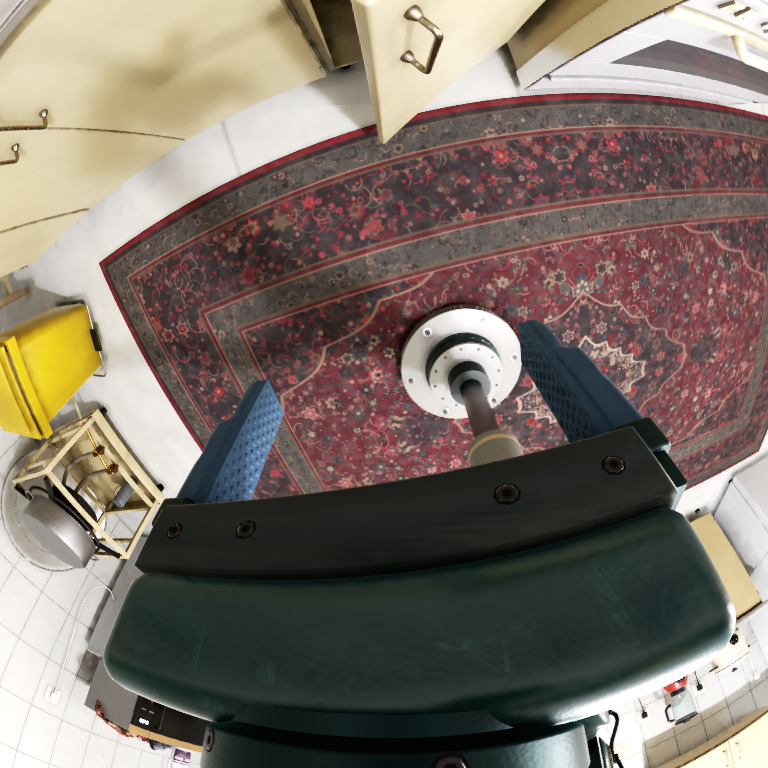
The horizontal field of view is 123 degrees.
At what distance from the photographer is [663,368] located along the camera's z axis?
1.096 metres

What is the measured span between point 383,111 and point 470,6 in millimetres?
216

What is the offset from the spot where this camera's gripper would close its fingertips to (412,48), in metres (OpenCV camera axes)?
(0.024, -0.322, 0.086)

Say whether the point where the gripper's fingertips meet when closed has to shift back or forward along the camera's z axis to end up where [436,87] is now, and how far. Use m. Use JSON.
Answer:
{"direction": "forward", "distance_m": 0.370}

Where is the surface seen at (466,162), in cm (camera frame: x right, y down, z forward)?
(21.9, -58.7, 80.2)

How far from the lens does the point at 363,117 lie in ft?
2.458

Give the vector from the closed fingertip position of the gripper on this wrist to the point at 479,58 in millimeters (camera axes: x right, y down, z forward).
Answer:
(204, -704, 375)

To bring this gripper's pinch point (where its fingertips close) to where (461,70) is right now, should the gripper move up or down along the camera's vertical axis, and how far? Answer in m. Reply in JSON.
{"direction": "up", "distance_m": 0.648}

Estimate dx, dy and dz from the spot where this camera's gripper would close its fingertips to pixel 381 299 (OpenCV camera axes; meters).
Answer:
(-0.011, -0.237, 0.854)

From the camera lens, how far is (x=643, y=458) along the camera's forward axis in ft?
0.171

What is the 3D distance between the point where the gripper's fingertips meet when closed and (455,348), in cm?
84.2

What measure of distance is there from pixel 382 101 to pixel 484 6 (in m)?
0.183

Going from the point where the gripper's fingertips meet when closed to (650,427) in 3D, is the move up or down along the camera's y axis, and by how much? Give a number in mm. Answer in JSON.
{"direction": "down", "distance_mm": 17}

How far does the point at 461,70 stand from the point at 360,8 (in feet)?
2.006

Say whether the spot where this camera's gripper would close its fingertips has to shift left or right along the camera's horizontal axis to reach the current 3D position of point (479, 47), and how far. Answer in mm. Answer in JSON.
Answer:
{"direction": "right", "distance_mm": 168}

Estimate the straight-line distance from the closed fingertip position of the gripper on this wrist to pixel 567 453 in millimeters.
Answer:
99

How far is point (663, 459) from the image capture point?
0.063 m

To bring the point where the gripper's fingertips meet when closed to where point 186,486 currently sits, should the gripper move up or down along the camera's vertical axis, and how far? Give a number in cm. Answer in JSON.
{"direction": "down", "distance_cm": 3.9}

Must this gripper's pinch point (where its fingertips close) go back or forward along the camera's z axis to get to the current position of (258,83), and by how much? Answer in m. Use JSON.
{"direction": "forward", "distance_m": 0.368}

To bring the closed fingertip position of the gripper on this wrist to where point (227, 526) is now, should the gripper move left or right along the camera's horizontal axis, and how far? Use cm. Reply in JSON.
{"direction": "left", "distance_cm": 3.7}
